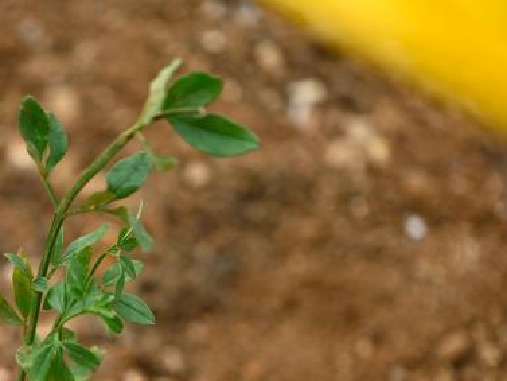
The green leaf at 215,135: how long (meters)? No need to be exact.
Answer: My estimate is 0.03 m.
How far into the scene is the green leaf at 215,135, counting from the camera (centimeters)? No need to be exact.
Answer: I'd estimate 56 cm.
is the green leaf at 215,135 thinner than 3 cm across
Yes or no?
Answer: Yes.
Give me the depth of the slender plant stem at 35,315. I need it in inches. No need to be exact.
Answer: 25 in or so.
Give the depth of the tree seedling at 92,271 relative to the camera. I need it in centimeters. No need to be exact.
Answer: That's 60 cm.
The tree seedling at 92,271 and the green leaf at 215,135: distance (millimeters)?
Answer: About 74 mm apart.
